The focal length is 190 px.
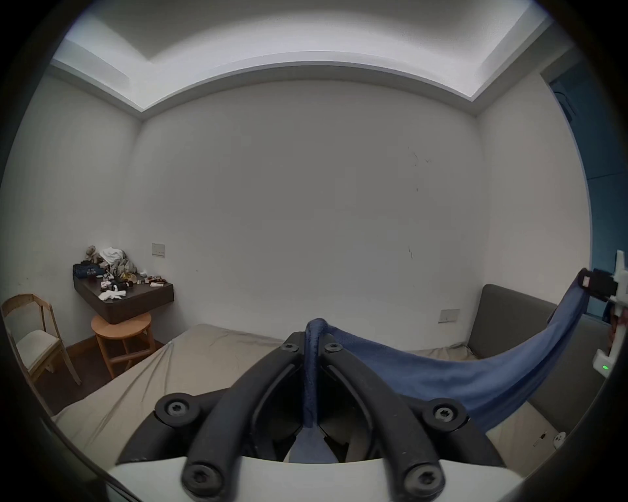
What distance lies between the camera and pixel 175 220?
1114mm

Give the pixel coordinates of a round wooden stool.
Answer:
(120, 339)

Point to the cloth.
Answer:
(314, 366)

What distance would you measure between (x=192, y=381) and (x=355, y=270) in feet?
3.352

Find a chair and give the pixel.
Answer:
[34,332]

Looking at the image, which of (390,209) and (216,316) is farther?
(216,316)

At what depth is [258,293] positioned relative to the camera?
1089 mm

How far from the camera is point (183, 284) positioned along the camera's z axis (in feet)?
3.732

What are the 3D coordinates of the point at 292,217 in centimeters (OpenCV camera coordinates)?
(-12.4, -19.5, 104.4)

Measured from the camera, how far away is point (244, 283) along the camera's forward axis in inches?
43.00

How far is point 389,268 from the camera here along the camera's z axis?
3.346 feet

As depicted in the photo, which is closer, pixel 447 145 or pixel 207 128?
pixel 447 145

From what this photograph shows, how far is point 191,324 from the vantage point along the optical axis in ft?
3.792

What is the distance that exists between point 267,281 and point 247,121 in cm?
109.8

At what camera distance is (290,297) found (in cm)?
107.4

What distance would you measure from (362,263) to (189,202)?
1.228 meters

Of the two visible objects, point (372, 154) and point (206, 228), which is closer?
point (372, 154)

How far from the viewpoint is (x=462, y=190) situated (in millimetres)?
946

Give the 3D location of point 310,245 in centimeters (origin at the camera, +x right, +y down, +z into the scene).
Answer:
(-2.3, -3.6, 104.6)

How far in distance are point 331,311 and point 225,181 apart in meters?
1.054
